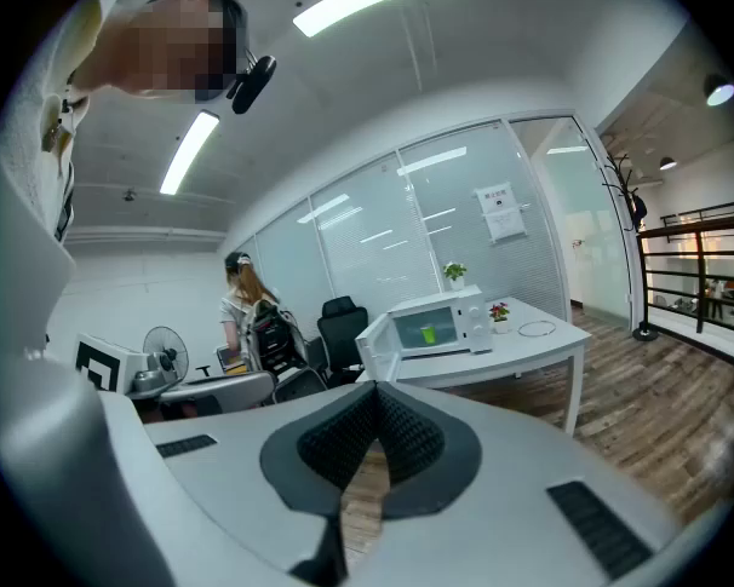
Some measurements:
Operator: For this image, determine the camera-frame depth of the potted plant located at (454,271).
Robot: Somewhere near 835 millimetres.
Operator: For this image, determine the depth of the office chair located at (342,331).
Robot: Somewhere near 1864 millimetres.
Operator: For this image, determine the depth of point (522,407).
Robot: Somewhere near 1026 millimetres.
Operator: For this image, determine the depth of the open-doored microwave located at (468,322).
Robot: Somewhere near 690 millimetres.
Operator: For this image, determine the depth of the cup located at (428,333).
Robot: Somewhere near 845 millimetres.
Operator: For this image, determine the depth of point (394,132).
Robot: Somewhere near 1534 millimetres.
